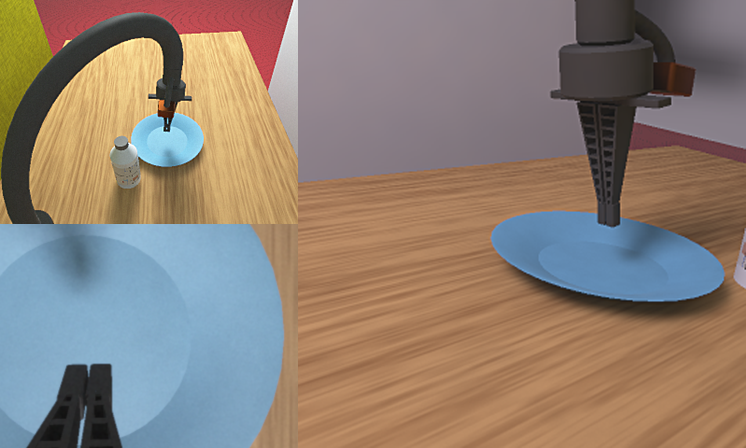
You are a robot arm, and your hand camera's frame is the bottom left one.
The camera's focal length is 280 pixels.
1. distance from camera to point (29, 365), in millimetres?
139 mm.
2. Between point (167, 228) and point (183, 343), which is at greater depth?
Point (183, 343).
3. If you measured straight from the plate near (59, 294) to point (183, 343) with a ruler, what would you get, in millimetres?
70 mm.
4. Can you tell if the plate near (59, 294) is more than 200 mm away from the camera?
No.
